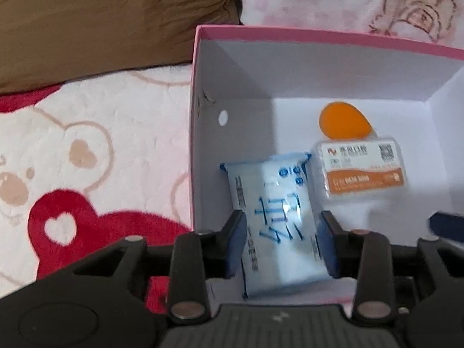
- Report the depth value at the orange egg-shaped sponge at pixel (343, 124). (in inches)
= 11.9
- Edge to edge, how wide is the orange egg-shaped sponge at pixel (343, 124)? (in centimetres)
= 4.9
